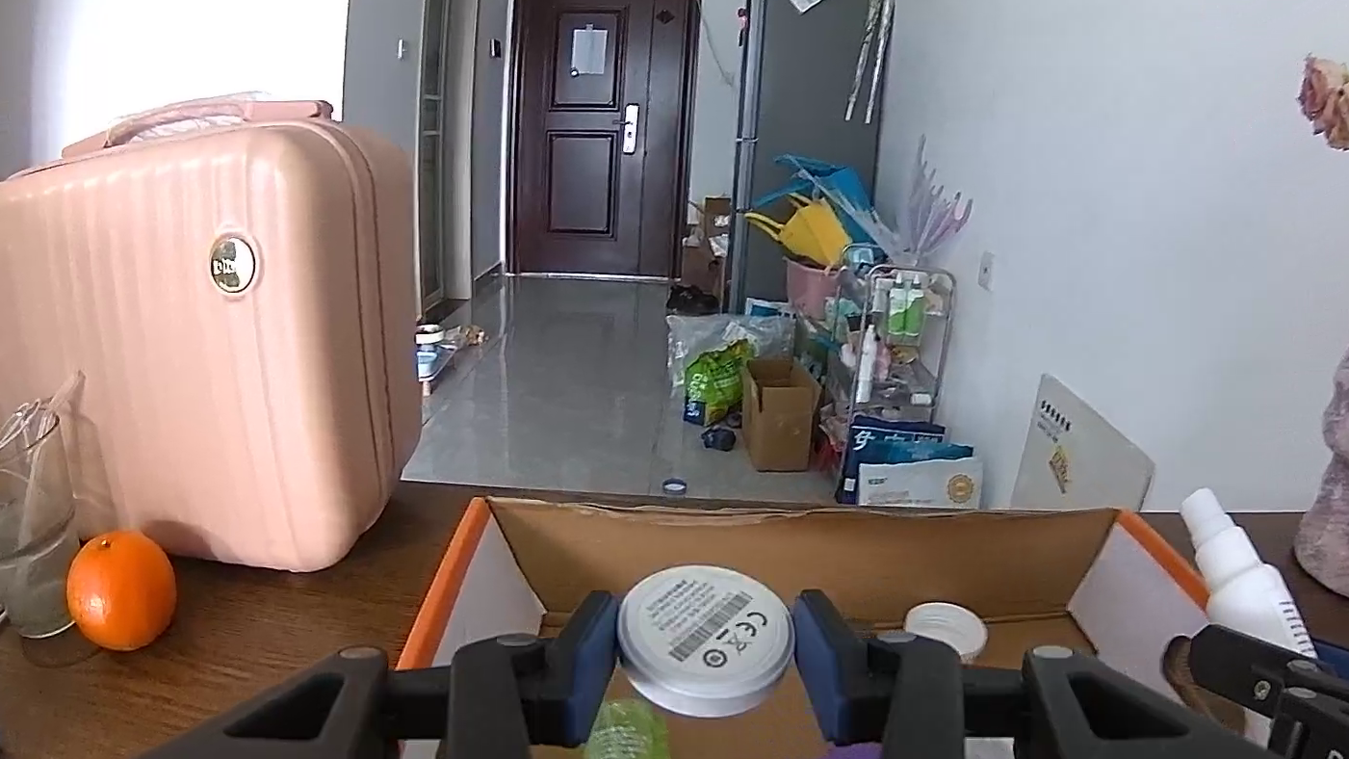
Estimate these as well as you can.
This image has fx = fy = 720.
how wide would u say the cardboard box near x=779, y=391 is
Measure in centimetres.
22.0 centimetres.
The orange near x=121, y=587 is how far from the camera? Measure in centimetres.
25.3 centimetres.
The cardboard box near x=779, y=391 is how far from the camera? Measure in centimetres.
212.6 centimetres.
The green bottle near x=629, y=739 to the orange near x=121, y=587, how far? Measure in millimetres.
256 millimetres.
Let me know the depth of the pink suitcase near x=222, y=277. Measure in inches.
10.5 inches.
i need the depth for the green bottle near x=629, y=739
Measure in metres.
0.239 metres.
